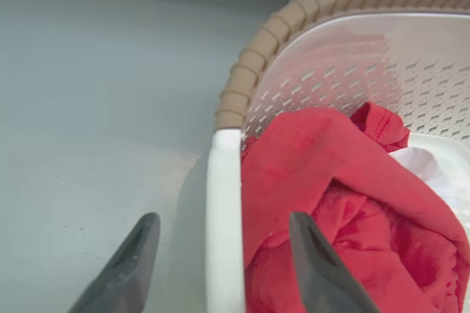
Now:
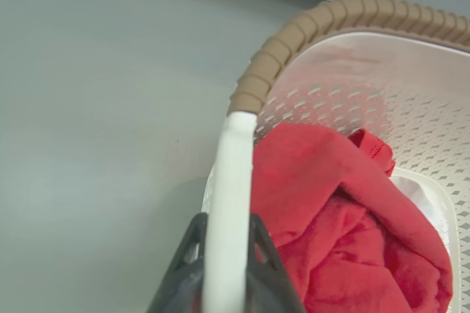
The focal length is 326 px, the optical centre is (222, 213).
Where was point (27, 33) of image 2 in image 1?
out of view
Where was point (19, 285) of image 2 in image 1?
out of view
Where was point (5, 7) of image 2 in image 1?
out of view
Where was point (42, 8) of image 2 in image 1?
out of view
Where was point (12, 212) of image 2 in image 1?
out of view
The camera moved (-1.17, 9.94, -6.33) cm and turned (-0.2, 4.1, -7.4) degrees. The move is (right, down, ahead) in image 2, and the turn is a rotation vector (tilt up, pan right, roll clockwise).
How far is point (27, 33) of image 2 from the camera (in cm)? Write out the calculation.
In image 1: out of view, so can't triangulate
Estimated depth ≈ 27.6 cm
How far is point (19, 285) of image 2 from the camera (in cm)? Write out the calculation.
In image 1: out of view, so can't triangulate
Estimated depth ≈ 26.1 cm
